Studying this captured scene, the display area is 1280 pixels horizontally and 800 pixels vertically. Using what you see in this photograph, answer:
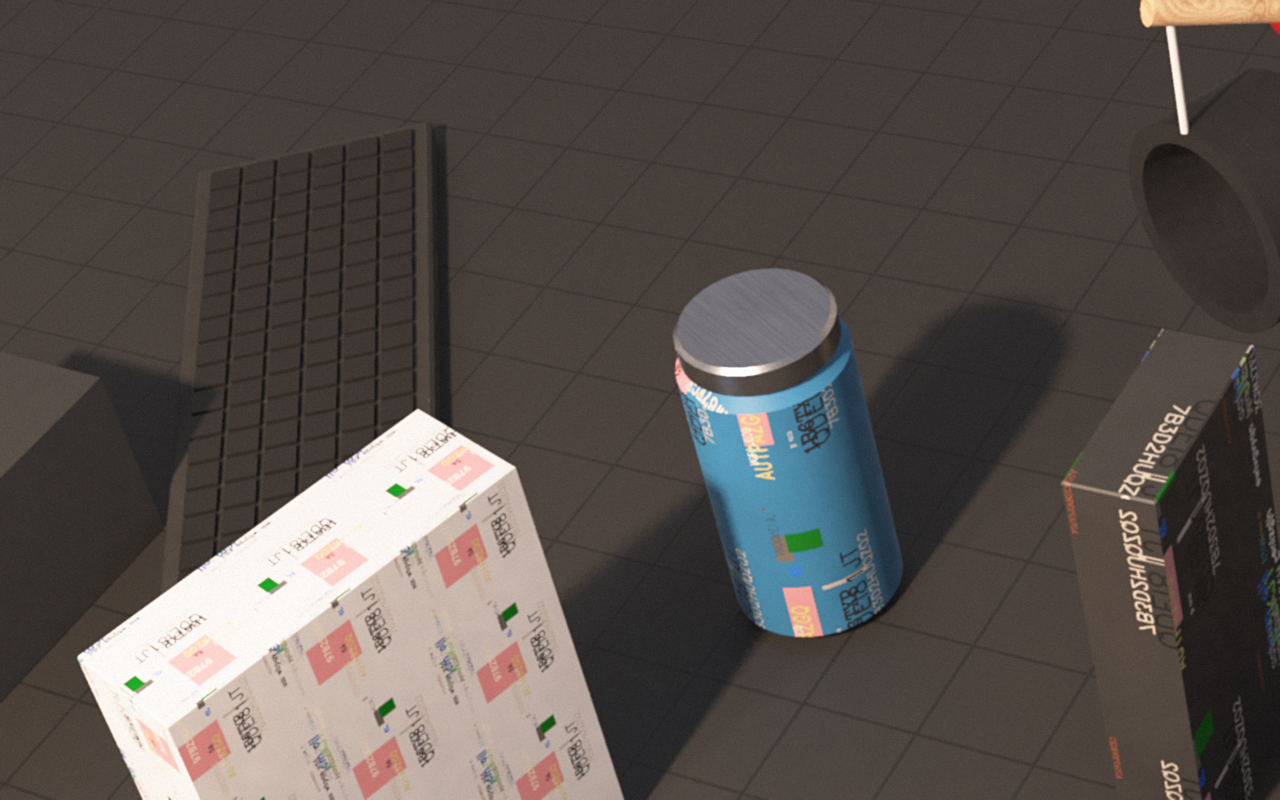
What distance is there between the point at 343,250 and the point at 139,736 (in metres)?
0.522

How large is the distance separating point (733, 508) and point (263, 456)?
29.5 centimetres

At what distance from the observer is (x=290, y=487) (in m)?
1.469

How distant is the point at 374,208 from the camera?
163.0cm

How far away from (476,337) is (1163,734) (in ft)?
1.652

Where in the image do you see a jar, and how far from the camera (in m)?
(787, 452), 1.268 m

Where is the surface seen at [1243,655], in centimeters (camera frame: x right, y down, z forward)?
(22.7, 9.6, 118.4)

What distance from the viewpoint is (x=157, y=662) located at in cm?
112.0

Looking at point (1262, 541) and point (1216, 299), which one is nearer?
point (1262, 541)

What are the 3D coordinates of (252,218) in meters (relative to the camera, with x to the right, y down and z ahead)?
(-0.203, -0.095, 1.648)

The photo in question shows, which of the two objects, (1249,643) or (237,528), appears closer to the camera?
(1249,643)

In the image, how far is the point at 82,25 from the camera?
1.877 meters

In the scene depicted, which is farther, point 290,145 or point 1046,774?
point 290,145

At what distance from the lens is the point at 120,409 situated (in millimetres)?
1574

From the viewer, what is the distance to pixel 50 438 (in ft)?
4.647

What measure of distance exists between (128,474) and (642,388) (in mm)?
244

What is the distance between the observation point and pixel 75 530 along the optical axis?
4.732ft

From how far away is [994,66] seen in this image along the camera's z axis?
5.365 feet
